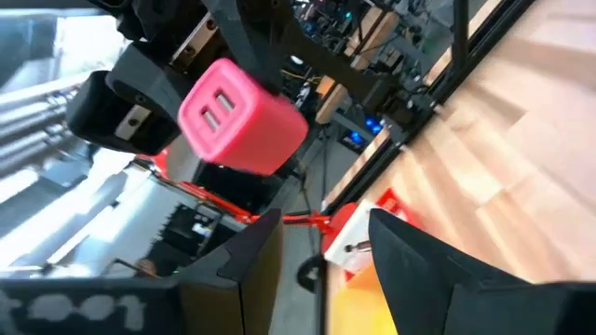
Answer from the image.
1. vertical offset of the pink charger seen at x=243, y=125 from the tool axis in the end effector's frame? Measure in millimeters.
Up 34 millimeters
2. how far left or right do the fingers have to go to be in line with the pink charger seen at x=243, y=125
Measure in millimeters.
Left 30 millimeters
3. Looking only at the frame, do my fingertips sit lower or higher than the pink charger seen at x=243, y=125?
Lower
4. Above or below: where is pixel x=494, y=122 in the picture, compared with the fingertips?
Above
